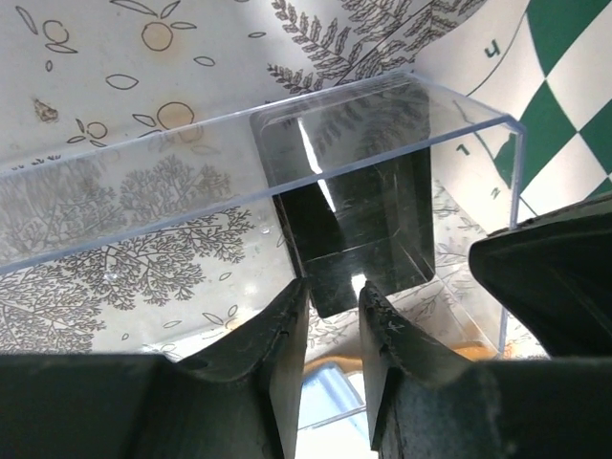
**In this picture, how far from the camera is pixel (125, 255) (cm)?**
16.0

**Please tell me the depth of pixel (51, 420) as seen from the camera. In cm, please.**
3.2

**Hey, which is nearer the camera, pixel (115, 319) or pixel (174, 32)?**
pixel (174, 32)

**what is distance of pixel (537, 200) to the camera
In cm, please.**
18.8

